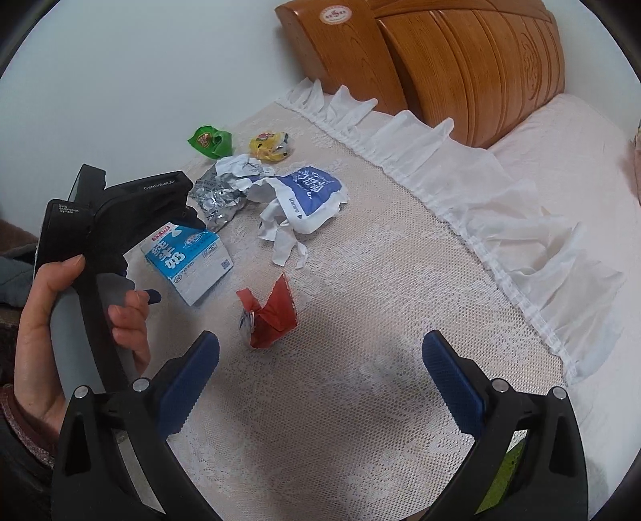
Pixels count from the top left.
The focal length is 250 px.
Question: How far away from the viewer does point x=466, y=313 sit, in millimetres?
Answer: 145 mm.

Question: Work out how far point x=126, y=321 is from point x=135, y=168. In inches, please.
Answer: 16.8 in.

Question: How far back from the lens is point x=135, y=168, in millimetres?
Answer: 362 mm.

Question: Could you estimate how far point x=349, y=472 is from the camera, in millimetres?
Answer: 122 mm.

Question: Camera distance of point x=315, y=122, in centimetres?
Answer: 31.5 cm.

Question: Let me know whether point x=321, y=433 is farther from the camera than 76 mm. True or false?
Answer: True.

